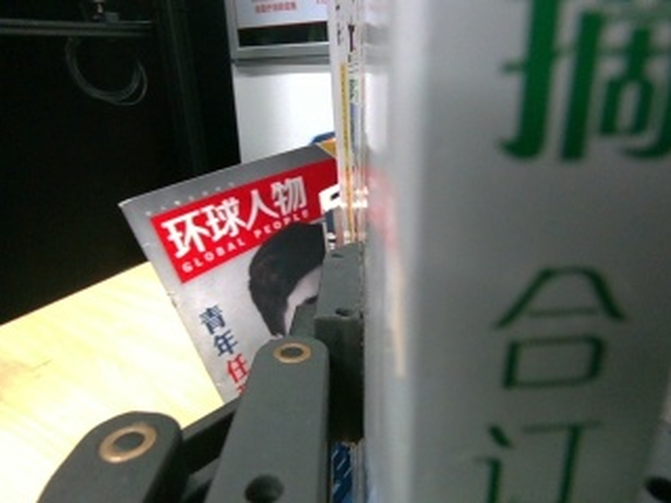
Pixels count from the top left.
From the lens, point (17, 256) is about 152.4 cm away.
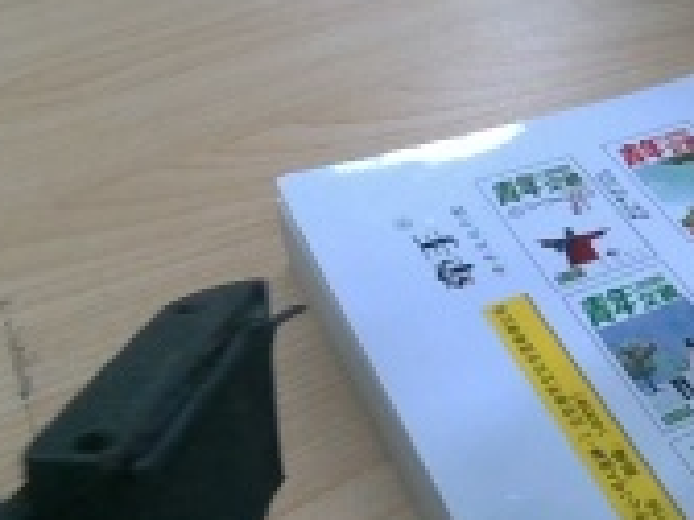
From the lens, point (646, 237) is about 18.0 cm away.
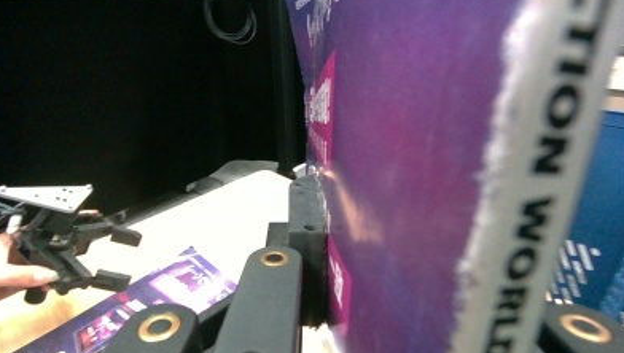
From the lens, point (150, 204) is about 185.6 cm away.
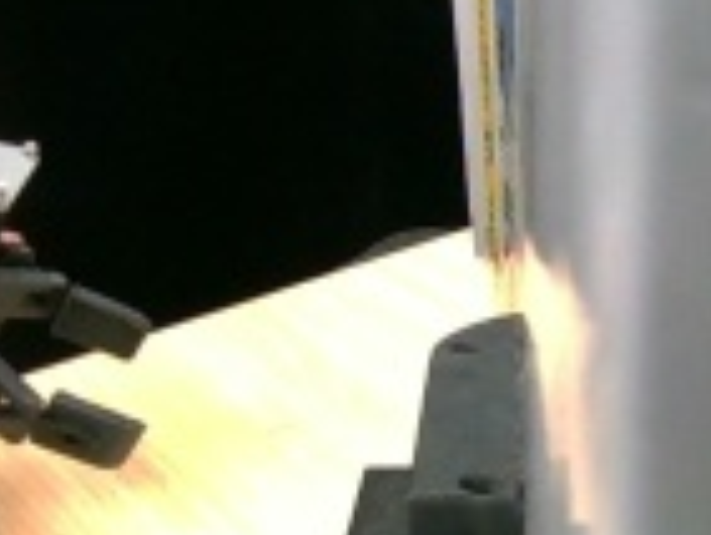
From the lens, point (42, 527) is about 50.9 cm away.
